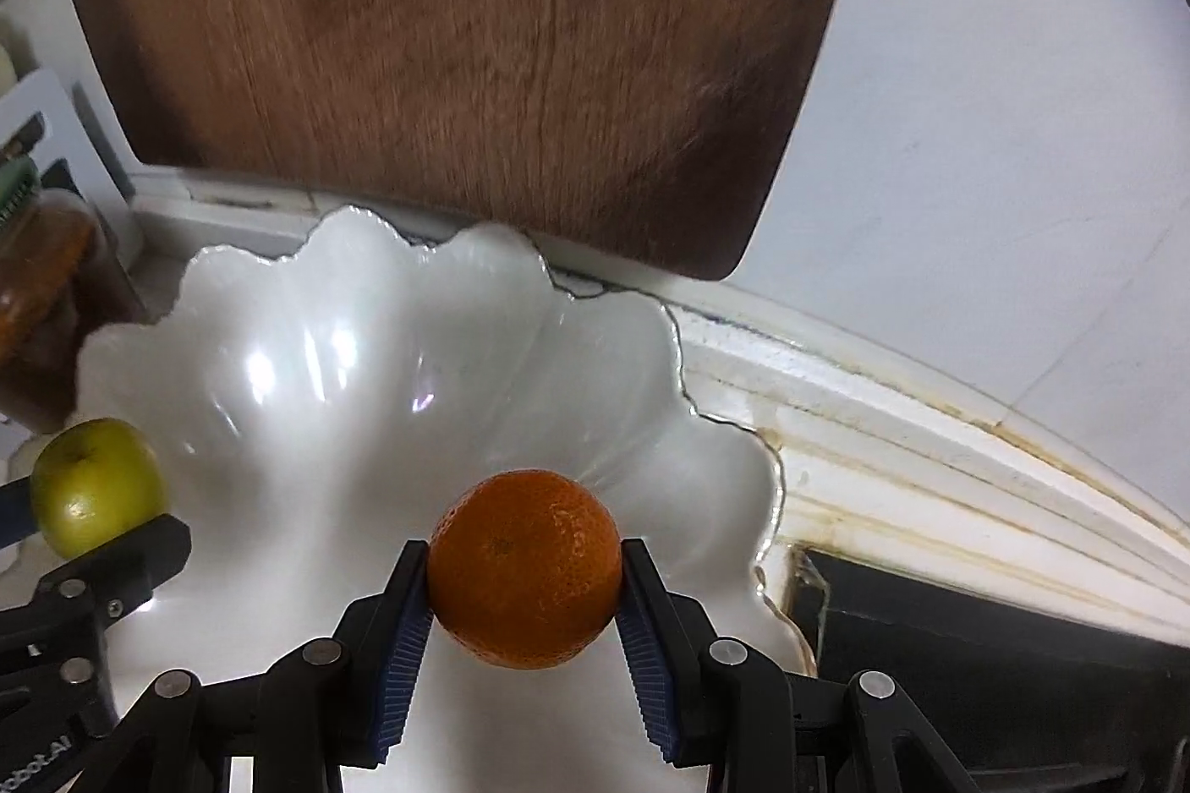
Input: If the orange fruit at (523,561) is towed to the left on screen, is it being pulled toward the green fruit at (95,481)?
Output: yes
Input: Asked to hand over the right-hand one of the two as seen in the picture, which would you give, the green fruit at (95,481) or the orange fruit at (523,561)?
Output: the orange fruit
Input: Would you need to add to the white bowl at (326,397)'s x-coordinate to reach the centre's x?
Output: yes
